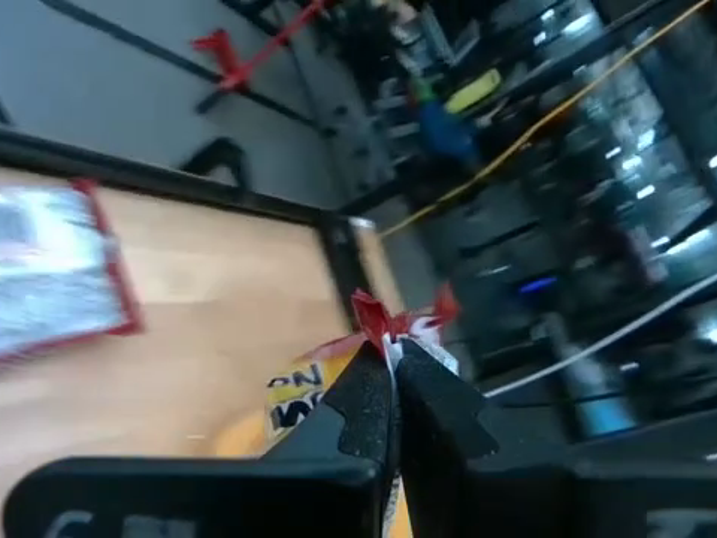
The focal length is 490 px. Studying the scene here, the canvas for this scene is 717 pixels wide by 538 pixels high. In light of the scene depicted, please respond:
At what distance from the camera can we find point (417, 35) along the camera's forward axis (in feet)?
6.933

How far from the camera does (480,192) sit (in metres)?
3.352

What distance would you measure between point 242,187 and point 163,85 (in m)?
1.666

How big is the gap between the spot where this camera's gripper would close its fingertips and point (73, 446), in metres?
0.269

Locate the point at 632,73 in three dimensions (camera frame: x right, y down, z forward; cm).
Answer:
(163.7, -116.7, 294.6)

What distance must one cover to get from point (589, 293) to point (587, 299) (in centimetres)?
3.8

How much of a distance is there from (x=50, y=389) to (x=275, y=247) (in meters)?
0.297

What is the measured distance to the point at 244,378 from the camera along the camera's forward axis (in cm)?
42.7

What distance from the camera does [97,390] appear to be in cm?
31.3

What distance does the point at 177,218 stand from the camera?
439mm

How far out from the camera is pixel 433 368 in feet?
0.292

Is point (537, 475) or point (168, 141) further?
point (168, 141)

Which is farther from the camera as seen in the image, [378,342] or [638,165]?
[638,165]

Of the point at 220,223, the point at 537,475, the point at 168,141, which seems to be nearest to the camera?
the point at 537,475

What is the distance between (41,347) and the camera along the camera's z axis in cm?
27.4

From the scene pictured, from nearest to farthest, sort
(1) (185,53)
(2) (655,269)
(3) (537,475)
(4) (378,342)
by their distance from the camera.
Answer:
1. (3) (537,475)
2. (4) (378,342)
3. (1) (185,53)
4. (2) (655,269)

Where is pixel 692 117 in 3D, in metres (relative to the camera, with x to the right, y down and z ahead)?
(1.901, -0.865, 2.815)

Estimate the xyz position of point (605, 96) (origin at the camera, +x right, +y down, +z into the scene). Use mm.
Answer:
(1511, -1058, 3013)

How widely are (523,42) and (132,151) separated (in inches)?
99.69

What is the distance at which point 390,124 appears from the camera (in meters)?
2.997

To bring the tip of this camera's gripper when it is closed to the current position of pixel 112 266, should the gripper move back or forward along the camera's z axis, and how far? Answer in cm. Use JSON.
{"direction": "forward", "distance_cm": 21.4}

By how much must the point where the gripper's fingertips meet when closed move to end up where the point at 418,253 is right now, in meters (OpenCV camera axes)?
(0.420, -0.132, 3.372)

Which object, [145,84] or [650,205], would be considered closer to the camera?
[145,84]

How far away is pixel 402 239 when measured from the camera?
10.851 ft

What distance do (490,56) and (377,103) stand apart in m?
0.809

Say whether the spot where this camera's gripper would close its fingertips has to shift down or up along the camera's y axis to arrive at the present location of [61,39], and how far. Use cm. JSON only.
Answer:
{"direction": "up", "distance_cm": 77.0}

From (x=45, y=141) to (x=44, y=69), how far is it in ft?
4.650
